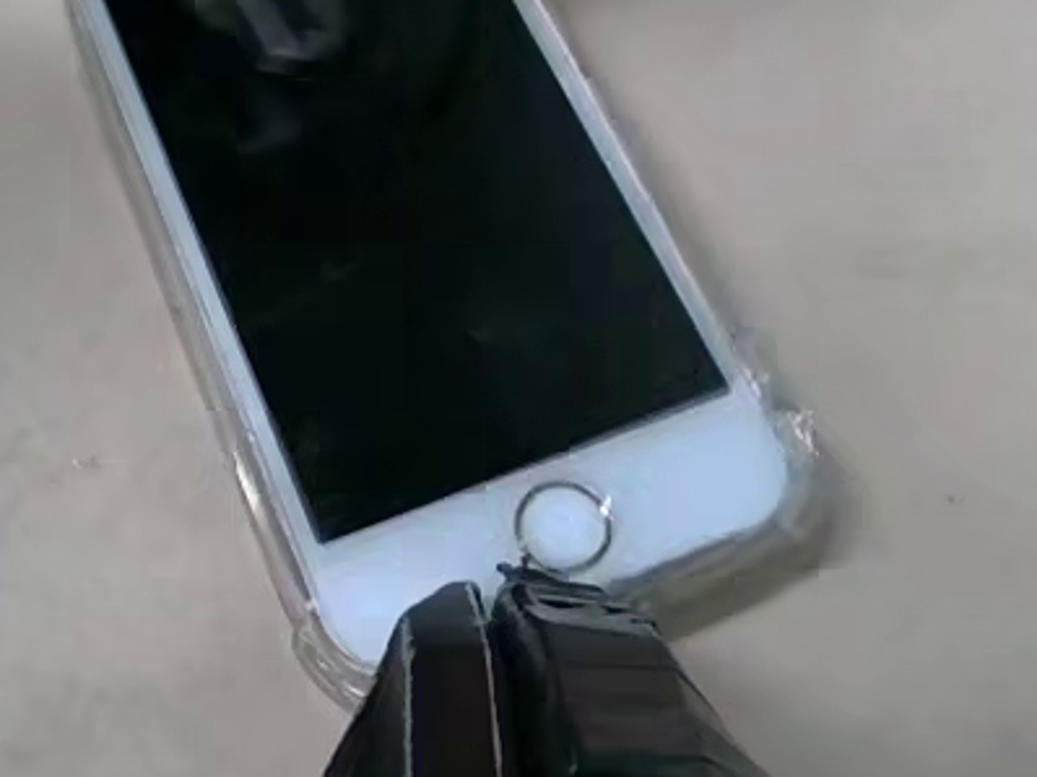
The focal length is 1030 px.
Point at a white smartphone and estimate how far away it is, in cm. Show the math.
Pixel: (469, 365)
Edges: (188, 339), (632, 169)
Apparent span = √((632 - 188)² + (339 - 169)²) = 475 px
Real span ≈ 5.6 cm
Depth = focal length · real span / apparent span = 1030 · 5.6 / 475 = 12.1 cm
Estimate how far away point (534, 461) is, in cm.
11.0
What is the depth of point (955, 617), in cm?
11.3
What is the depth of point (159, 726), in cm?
11.5
